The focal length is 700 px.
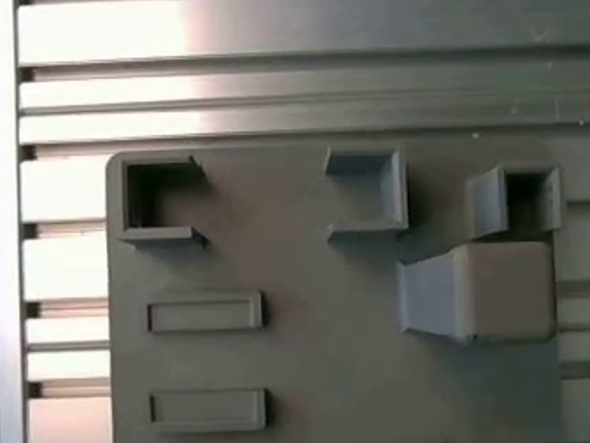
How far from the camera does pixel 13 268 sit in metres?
0.343

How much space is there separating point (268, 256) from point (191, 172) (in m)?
0.055

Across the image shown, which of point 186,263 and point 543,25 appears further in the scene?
point 543,25

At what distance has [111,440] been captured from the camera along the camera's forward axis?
33.2 cm

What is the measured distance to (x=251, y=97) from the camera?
0.354 metres

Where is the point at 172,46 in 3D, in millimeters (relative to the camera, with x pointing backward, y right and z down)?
(-357, -62, -88)

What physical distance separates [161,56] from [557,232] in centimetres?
21.7

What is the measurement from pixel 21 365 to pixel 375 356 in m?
0.176

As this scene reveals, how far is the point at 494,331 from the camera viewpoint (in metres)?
0.198

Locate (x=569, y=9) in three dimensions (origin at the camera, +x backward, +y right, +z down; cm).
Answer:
(-36.2, 13.8, -10.6)

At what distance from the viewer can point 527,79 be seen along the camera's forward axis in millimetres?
358

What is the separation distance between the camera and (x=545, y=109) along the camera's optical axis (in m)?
0.356

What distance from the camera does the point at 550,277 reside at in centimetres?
20.1

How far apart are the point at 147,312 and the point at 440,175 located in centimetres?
15.6

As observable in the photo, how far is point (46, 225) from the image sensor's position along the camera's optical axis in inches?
13.72

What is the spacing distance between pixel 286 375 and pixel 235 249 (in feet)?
0.217

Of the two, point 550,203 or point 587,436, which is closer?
point 550,203

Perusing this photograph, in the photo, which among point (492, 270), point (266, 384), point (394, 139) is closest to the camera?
point (492, 270)

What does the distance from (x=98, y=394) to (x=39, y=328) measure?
0.045m

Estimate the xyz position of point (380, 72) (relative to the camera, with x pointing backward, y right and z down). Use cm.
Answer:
(-35.7, 4.3, -7.4)

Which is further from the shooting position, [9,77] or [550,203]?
[9,77]

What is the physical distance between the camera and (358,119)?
1.161 feet

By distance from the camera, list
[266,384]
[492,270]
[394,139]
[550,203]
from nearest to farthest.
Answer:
[492,270] → [550,203] → [266,384] → [394,139]
